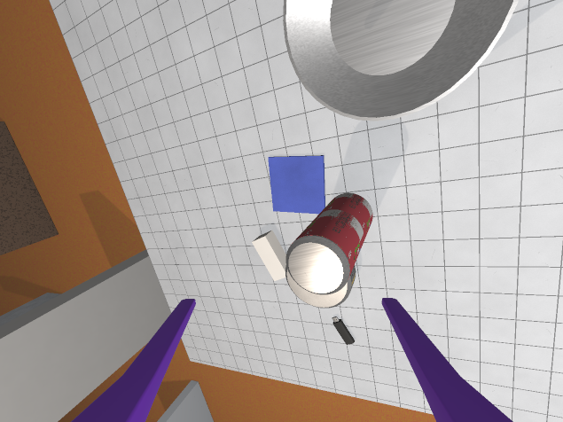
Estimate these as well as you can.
Prompt: The plate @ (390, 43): nearer than 20 centimetres to the end effector's fingertips?
Response: no

Prompt: The plug: nearer than 60 centimetres to the end effector's fingertips?
Response: yes

Prompt: The tile @ (298, 183): nearer than 9 centimetres to the end effector's fingertips?
Response: no

Prompt: The can @ (330, 245): nearer than 3.3 centimetres to the end effector's fingertips?
Response: no

Prompt: The block @ (271, 254): nearer than 50 centimetres to the end effector's fingertips?
Response: yes

Prompt: Pixel (444, 299): nearer than 52 centimetres to the end effector's fingertips?
Response: yes

Prompt: Along the approach vector, what's the offset from the TCP to pixel (388, 146)? Round it.
Response: 19 centimetres

